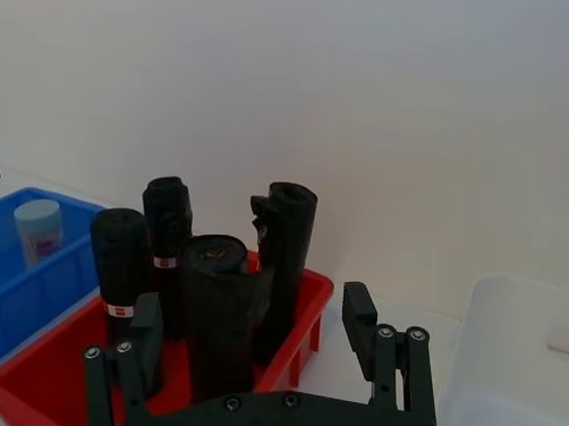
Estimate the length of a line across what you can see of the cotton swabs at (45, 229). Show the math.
Actual size ~ 5.0 cm
Endpoints: (19, 237), (63, 224)
Size in pixels = sqrt((63 - 19)**2 + (237 - 224)**2) = 46 px
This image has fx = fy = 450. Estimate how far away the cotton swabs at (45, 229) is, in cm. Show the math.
Depth = focal length * actual size / size in pixels = 450 * 5.0 / 46 = 48.9 cm
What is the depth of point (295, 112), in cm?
49.3
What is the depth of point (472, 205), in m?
0.426
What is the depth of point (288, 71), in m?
0.480
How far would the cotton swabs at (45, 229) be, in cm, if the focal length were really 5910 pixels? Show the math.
Depth = focal length * actual size / size in pixels = 5910 * 5.0 / 46 = 642.4 cm
